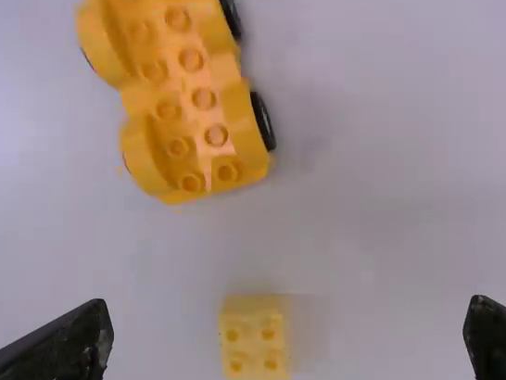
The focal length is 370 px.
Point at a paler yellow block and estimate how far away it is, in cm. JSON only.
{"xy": [253, 322], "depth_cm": 16.4}
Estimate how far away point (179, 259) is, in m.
0.181
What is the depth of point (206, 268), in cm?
18.2
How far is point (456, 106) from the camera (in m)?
0.160
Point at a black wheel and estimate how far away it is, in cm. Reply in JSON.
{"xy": [261, 115], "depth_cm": 14.5}
